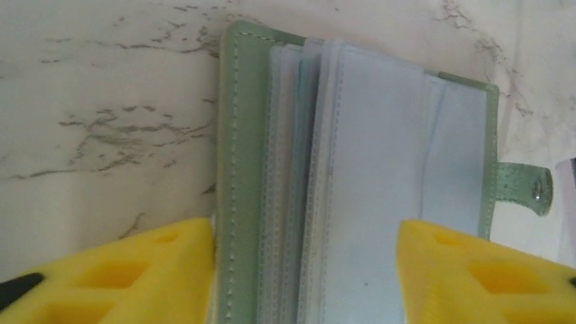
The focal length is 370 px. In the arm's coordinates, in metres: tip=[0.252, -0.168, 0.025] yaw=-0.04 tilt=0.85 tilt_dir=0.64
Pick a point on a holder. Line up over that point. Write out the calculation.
Holder: pixel (351, 181)
Where the gripper would land: (277, 227)
Error right in the picture ≈ 0.019 m
Error up in the picture ≈ 0.012 m
Picture right, in the arm's axes = (cos(yaw), sin(yaw)) = (cos(-0.04), sin(-0.04)) = (0.999, -0.040)
Picture up, in the arm's axes = (-sin(yaw), cos(yaw)) = (0.040, 0.999)
Move = error right × picture right + error up × picture up = 0.019 × (0.999, -0.040) + 0.012 × (0.040, 0.999) = (0.019, 0.011) m
Target = tip + move = (0.252, -0.168) + (0.019, 0.011) = (0.271, -0.157) m
Length of the move = √(0.019² + 0.011²) = 0.022 m
Lined up before the move (within 0.02 m)? 0.022 ≥ 0.02, so no
